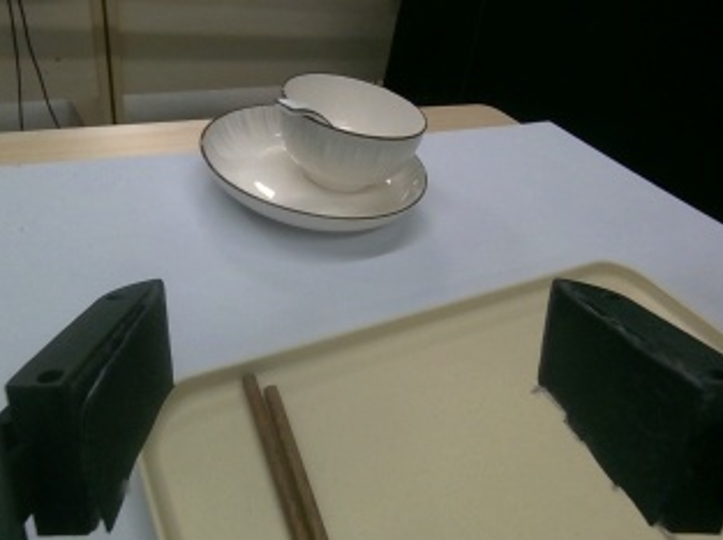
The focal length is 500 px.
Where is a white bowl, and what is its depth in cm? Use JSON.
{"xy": [349, 151], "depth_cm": 35.0}
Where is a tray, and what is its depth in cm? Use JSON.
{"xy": [451, 467], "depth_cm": 24.2}
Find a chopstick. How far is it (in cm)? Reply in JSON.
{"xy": [299, 501], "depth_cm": 21.6}
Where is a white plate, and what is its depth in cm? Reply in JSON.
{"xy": [262, 178], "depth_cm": 40.4}
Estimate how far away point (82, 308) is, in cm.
28.1
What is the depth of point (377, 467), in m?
0.235
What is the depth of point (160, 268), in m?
0.316
